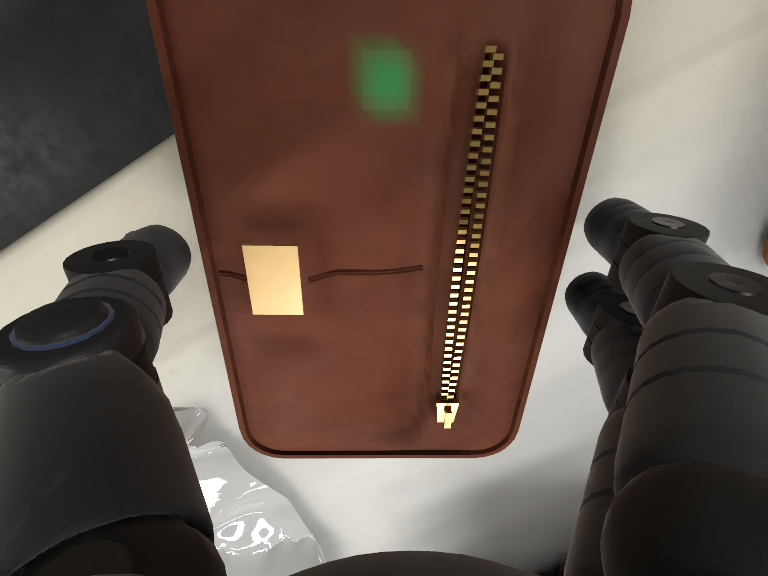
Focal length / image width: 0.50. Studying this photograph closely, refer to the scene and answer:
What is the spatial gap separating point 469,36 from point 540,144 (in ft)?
0.115

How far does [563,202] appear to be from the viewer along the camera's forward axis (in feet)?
0.411

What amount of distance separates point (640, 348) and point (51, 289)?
260mm

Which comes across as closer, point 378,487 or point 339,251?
point 339,251

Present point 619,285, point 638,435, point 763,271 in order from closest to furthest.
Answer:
point 638,435 → point 619,285 → point 763,271

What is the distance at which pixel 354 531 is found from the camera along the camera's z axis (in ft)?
1.048

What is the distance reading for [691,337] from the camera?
0.224ft

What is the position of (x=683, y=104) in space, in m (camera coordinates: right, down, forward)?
(0.127, -0.078, 0.168)

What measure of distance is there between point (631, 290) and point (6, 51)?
1.172m

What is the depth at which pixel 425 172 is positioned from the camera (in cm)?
12.5

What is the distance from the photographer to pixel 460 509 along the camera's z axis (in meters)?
0.306

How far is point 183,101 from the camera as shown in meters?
0.109

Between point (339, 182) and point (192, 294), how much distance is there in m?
0.131

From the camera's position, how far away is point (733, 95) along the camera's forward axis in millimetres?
167

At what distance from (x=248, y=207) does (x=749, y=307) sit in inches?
4.95

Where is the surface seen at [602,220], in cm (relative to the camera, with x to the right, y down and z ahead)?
(7.6, -2.3, 13.8)

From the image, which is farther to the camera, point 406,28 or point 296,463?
point 296,463

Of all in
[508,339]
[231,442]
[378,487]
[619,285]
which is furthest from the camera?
[378,487]

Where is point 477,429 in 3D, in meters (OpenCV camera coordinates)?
(0.041, 0.062, 0.174)

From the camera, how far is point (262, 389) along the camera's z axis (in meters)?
0.157

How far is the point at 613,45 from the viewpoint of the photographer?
0.340 feet

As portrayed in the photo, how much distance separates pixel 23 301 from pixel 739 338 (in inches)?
11.41
